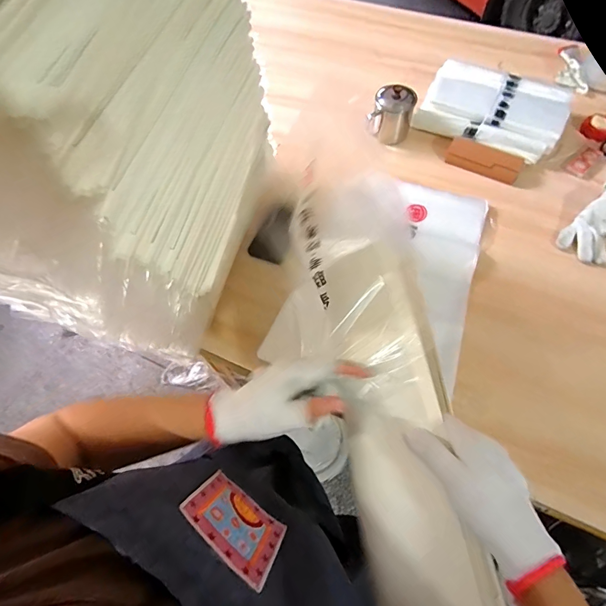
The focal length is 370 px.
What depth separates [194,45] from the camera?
1.296 ft

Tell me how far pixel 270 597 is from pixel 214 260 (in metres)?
0.444

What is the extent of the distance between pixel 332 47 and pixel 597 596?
163.1 cm

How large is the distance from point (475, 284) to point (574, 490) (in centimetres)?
34.6

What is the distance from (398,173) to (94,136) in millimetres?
693

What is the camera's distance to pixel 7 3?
0.198m

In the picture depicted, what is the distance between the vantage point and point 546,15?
6.067 ft

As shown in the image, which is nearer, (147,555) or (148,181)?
(147,555)

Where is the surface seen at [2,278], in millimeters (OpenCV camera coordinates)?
(-297, -24, 364)

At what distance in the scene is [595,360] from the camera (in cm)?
60.6

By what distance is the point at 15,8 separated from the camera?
20.5cm

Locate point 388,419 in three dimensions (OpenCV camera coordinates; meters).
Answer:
(0.088, 0.120, 0.380)

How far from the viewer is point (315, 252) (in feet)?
1.508

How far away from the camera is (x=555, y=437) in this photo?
1.827 feet

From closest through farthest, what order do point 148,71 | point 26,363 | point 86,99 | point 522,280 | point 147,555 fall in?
1. point 147,555
2. point 86,99
3. point 148,71
4. point 522,280
5. point 26,363

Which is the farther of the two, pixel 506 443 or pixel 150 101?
pixel 506 443

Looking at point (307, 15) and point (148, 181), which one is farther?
point (307, 15)

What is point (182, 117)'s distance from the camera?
15.85 inches

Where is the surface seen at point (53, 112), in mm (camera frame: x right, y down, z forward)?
(-162, -123, 239)

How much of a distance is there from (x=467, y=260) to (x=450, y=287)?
0.070 meters

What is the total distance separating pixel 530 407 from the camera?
584mm

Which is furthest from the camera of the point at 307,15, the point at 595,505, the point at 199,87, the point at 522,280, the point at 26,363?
the point at 26,363

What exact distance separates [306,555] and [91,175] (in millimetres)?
365
